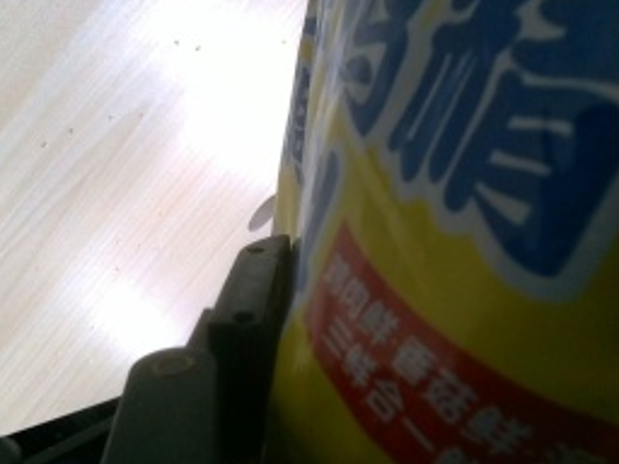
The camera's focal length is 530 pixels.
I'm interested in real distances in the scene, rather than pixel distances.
- how far between the spot at pixel [141, 380] and the spot at pixel [13, 300]
- 22.2 centimeters.
- quick check: the spot at pixel [141, 380] or the spot at pixel [97, 317] closer to cam?
- The spot at pixel [141, 380].
- Tell me how far into the scene the spot at pixel [42, 264] sits, measured from the camera.
- 26.0 centimeters.
- The spot at pixel [95, 199] is how far from the camera?
- 25.8 centimeters.
